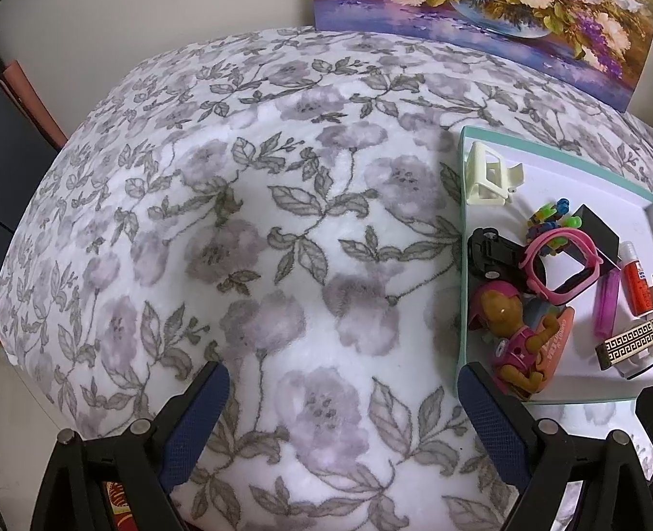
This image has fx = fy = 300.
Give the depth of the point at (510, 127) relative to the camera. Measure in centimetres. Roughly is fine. 27
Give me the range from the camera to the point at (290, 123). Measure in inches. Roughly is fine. 12
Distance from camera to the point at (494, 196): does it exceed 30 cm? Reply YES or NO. NO
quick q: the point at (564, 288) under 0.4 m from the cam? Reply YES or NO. YES
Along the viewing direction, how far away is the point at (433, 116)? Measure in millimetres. 276
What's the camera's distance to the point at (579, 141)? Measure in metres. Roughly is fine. 0.25
